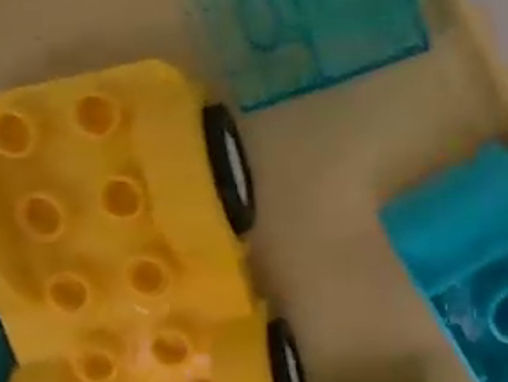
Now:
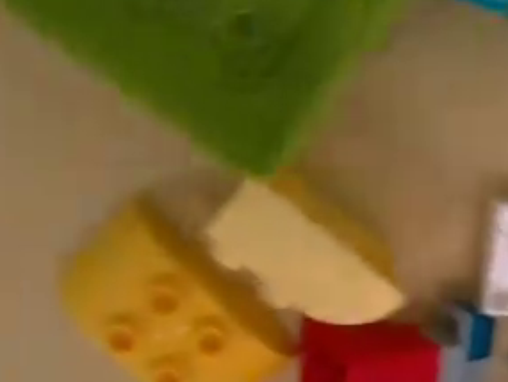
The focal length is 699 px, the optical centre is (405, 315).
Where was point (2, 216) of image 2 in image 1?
out of view
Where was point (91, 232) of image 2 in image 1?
out of view
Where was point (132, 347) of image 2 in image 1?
out of view
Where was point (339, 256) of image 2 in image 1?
out of view
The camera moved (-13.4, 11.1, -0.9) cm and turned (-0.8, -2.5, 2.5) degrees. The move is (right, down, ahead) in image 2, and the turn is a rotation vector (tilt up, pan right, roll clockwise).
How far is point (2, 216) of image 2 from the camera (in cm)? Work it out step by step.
Same point in image 1: out of view, so can't triangulate
Depth by eye: about 19.8 cm
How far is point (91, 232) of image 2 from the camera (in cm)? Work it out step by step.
Same point in image 1: out of view, so can't triangulate
Depth by eye: about 20.1 cm
